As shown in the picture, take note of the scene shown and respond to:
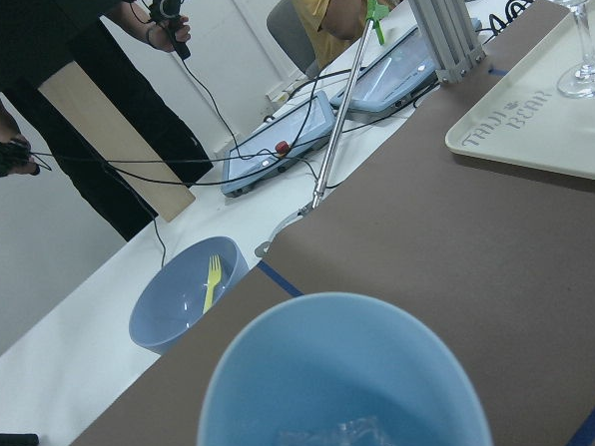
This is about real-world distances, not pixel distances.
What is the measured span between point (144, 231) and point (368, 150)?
618mm

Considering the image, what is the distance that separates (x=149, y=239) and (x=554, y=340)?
3.115 feet

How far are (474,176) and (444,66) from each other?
8.45 inches

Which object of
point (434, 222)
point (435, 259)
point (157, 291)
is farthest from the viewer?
point (157, 291)

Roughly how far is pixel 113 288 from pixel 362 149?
61.8cm

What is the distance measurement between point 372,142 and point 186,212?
481 millimetres

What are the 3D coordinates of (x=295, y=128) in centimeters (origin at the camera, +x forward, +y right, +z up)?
(102.2, -0.5, 20.8)

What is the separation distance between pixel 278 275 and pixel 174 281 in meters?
0.258

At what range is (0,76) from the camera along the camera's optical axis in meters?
0.881

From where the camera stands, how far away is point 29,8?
87.3 centimetres

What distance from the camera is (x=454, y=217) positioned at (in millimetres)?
458

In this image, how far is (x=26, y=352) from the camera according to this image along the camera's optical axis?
40.73 inches

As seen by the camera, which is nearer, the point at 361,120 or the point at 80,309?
the point at 361,120

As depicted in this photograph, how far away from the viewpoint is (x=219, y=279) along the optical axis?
718 mm

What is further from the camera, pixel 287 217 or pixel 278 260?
pixel 287 217

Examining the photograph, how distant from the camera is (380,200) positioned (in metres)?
0.544

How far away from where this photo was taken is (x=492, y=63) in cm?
62.1

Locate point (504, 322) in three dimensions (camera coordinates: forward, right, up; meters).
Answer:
(0.348, 0.157, -0.076)

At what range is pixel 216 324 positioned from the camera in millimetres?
541

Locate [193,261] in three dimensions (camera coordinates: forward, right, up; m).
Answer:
(0.743, -0.166, -0.062)

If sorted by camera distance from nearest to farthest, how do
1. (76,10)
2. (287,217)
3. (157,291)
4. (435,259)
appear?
(435,259) → (157,291) → (287,217) → (76,10)

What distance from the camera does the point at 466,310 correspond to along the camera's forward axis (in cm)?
37.3

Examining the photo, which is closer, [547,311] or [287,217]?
[547,311]
